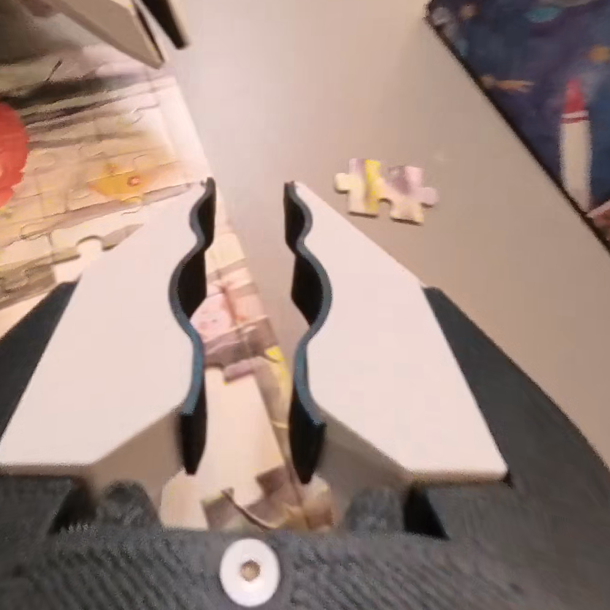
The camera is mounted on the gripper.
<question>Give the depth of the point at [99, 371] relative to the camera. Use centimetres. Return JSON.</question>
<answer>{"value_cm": 7.5}</answer>
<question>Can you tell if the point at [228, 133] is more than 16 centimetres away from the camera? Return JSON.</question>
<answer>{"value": true}</answer>
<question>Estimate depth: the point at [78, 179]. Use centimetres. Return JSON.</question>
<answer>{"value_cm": 20.5}</answer>
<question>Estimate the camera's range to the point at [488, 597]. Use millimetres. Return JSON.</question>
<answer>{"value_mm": 55}</answer>
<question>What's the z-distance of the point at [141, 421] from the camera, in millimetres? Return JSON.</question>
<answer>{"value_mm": 70}</answer>
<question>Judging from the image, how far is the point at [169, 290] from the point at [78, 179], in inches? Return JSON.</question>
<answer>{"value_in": 5.8}</answer>
